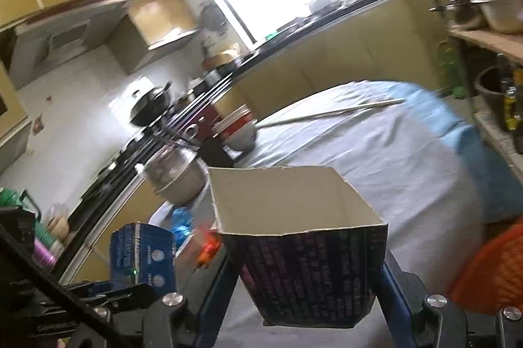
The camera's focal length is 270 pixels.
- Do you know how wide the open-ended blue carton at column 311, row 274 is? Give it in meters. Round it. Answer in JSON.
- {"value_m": 0.05}
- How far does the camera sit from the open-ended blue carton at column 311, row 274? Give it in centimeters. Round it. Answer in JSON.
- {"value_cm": 9}
